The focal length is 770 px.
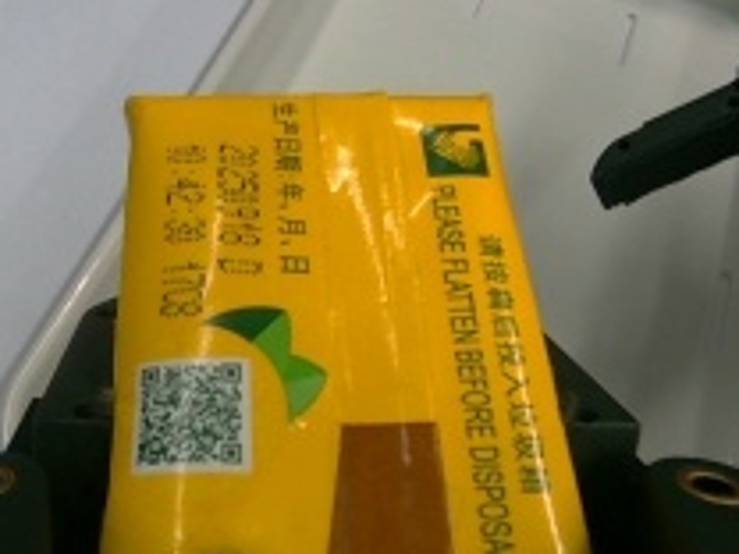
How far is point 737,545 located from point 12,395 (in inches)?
6.92

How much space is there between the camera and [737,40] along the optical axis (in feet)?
1.195

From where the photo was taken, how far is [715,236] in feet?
1.018

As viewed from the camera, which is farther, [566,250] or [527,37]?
[527,37]

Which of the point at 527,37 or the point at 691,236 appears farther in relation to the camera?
the point at 527,37

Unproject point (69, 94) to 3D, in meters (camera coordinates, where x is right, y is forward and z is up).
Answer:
(-0.119, 0.293, 0.073)

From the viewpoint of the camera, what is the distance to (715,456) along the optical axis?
0.269 m

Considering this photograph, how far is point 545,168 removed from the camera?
12.24 inches

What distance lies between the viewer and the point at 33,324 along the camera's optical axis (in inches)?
9.40

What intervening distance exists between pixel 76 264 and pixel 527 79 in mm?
196

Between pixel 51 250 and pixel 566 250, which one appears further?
pixel 566 250

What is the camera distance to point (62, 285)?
250 mm

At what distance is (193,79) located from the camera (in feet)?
1.008

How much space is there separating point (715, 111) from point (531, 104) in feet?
0.368

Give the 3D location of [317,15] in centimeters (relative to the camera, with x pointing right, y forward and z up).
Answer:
(-2.3, 32.5, 10.8)

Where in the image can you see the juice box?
(339, 413)

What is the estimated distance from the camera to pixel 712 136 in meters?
0.222
